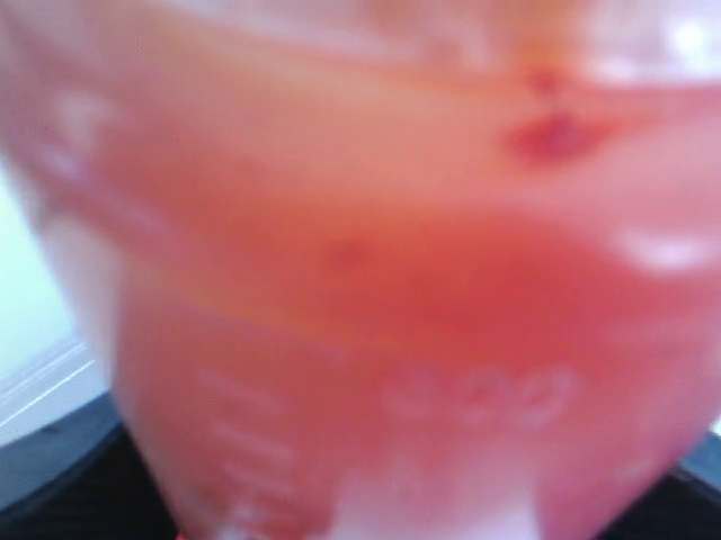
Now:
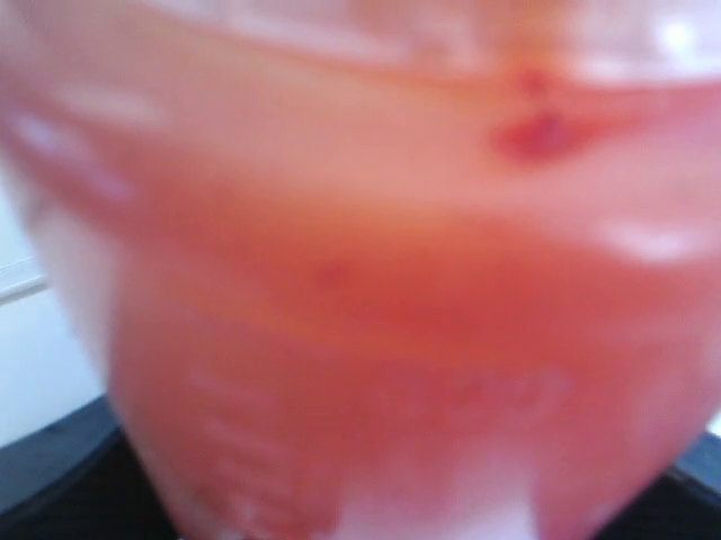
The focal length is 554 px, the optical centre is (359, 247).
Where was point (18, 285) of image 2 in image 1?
out of view
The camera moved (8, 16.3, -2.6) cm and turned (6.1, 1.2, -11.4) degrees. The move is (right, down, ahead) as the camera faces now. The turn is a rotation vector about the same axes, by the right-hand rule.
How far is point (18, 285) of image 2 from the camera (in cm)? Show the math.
Match in image 1: out of view, so can't triangulate
Depth ≈ 18.7 cm
